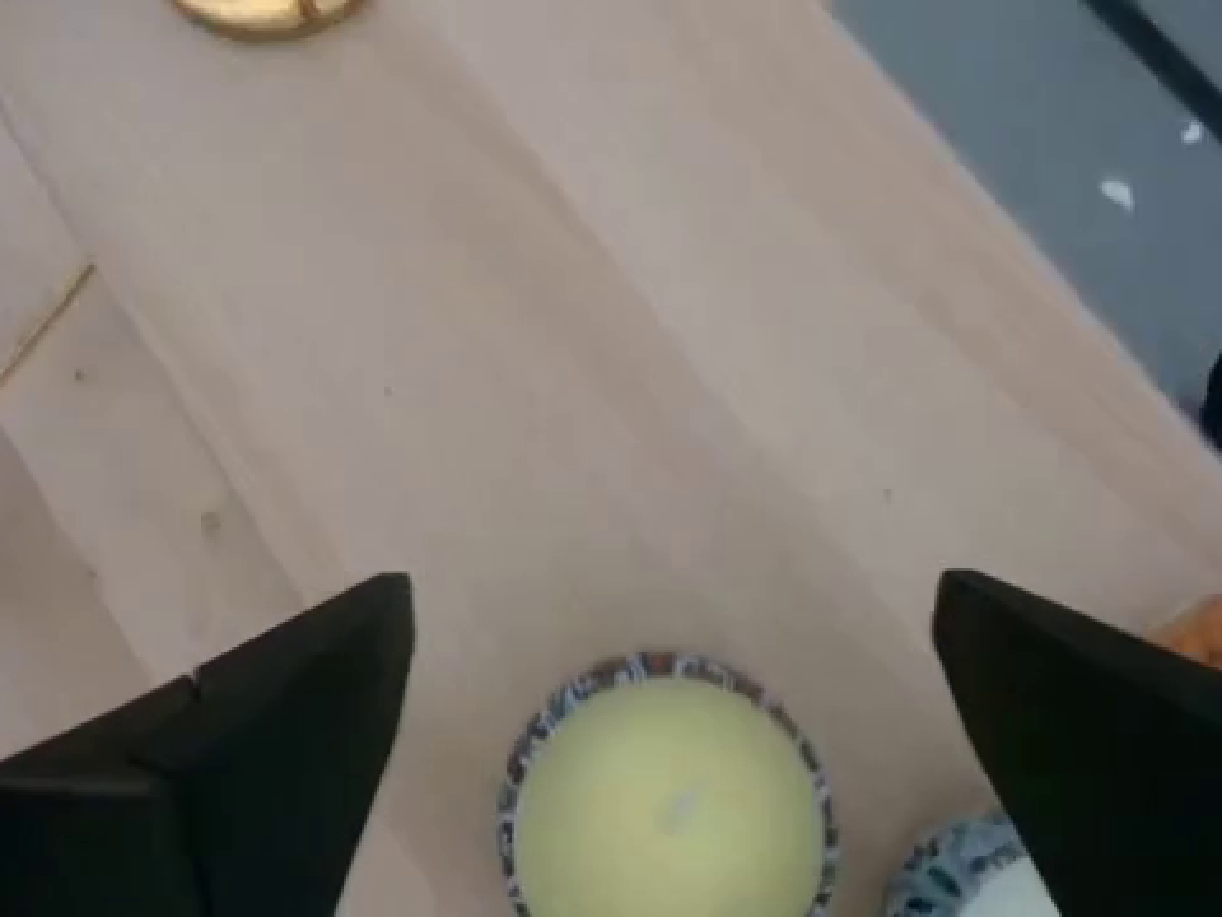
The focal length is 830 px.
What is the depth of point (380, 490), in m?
0.194
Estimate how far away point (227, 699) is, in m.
0.070
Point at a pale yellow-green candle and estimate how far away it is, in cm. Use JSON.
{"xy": [670, 811], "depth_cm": 18.0}
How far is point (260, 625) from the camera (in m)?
0.333
